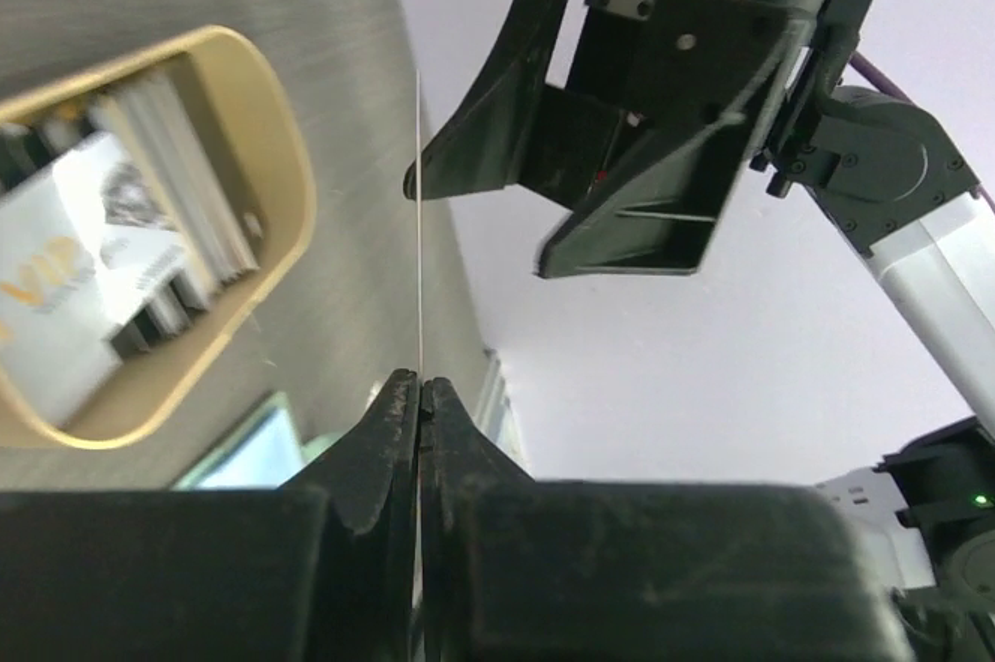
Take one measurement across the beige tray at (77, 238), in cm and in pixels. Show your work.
Physical size: about 10.4 cm
Edges: (25, 94), (148, 433)
Size in the image = sqrt((148 - 25)^2 + (433 - 94)^2) = 361 px
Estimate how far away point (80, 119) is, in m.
0.21
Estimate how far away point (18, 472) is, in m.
0.21
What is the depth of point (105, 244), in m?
0.22
